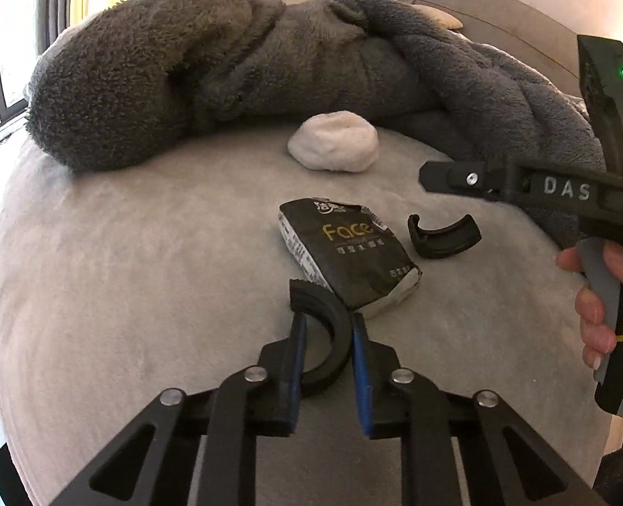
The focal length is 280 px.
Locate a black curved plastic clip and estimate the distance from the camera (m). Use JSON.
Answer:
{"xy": [341, 335], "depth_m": 0.106}

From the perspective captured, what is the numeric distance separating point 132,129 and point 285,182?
11.8 cm

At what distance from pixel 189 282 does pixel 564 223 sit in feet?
1.066

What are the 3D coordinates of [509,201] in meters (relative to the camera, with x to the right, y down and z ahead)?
(0.076, -0.020, 0.088)

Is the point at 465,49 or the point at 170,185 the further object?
the point at 465,49

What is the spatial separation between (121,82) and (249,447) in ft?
0.616

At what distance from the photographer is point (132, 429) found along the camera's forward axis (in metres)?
0.052

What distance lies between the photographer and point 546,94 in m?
0.195

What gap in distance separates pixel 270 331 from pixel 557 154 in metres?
0.308

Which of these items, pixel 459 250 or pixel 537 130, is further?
pixel 537 130

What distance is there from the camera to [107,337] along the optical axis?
97 mm

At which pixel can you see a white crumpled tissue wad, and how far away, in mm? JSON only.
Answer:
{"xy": [334, 147], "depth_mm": 197}

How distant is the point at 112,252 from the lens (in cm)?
12.5

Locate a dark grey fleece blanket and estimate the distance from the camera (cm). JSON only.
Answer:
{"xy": [191, 64], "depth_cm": 15.1}

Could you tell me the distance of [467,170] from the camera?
121 mm

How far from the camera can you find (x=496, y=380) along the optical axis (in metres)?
0.116

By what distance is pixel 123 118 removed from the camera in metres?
0.137

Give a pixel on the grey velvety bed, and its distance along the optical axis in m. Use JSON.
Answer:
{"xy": [123, 266], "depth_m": 0.122}

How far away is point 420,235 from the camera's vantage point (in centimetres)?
16.8

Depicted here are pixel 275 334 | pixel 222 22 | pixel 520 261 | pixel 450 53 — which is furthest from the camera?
pixel 450 53

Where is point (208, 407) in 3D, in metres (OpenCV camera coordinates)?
(-0.031, 0.045, 0.070)
